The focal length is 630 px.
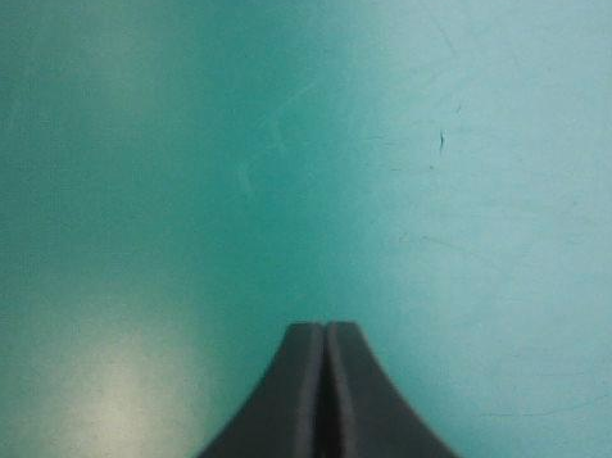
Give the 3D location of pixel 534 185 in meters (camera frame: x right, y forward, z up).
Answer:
(0.089, 0.245, 0.017)

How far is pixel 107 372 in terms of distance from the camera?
9.89 inches

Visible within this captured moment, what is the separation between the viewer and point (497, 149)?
0.819 feet

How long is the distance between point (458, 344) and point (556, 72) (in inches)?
4.60

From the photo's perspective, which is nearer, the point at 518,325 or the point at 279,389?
the point at 279,389

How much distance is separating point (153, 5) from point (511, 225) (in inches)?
7.15

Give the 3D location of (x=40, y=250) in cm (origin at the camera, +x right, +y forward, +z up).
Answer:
(-10.9, 26.5, -0.9)

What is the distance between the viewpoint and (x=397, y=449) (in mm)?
77

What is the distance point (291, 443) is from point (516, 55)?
222 millimetres

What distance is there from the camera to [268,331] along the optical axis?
24.7cm

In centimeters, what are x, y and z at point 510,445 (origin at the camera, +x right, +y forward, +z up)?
(7.2, 22.7, -7.6)

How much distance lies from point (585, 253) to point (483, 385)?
63 millimetres

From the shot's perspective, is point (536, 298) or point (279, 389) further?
point (536, 298)

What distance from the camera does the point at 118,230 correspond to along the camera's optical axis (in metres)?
0.26

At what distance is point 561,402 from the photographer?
8.96 inches

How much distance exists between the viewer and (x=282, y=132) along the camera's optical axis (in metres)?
0.26

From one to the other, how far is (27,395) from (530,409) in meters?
0.19

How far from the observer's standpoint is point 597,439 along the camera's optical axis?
8.79 inches

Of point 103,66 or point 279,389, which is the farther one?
point 103,66

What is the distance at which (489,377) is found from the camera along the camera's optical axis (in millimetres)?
232

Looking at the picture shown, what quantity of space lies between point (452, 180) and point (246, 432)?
186 mm
